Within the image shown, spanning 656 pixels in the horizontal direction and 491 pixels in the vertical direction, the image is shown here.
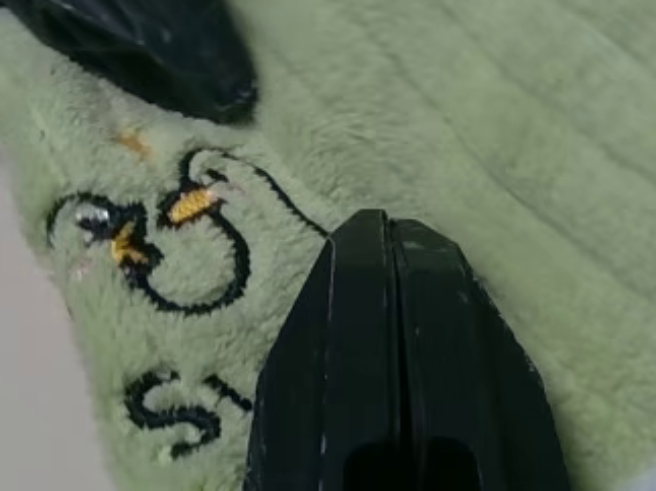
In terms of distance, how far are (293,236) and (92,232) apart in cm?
3.4

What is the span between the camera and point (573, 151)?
0.133 meters

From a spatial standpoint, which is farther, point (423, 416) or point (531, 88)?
point (531, 88)

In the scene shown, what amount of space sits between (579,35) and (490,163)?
3.4 centimetres

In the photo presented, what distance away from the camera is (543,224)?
4.99 inches

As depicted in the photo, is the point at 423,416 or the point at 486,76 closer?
the point at 423,416

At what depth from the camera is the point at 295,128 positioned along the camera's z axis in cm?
14.3

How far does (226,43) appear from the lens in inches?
5.83

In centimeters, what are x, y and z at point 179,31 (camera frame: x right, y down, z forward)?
(-2.8, -4.0, 14.6)

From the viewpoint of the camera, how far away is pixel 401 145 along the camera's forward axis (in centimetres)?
13.9

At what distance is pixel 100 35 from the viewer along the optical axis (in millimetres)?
143

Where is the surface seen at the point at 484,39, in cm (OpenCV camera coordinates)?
(2.9, -3.9, 15.0)

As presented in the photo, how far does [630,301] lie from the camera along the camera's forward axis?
117mm

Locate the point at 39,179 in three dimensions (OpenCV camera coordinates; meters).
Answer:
(-0.051, -0.012, 0.140)

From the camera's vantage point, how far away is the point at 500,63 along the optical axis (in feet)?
0.478

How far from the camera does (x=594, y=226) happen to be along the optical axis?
12.5cm

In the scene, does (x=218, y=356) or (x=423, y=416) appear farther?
(x=218, y=356)

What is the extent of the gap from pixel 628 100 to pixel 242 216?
2.70 inches

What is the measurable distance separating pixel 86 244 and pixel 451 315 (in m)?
0.067

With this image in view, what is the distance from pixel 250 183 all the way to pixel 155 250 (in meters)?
0.020

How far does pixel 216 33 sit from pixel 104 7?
0.069 feet
